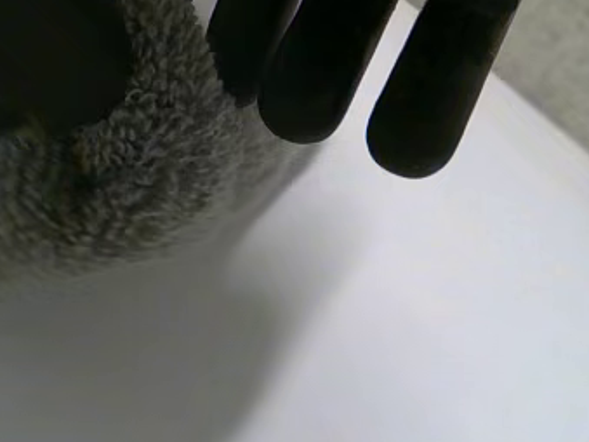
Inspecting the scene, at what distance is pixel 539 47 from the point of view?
60.7cm

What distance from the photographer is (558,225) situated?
0.47 metres

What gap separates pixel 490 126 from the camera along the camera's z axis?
0.52m

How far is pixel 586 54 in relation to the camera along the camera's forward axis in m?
0.60
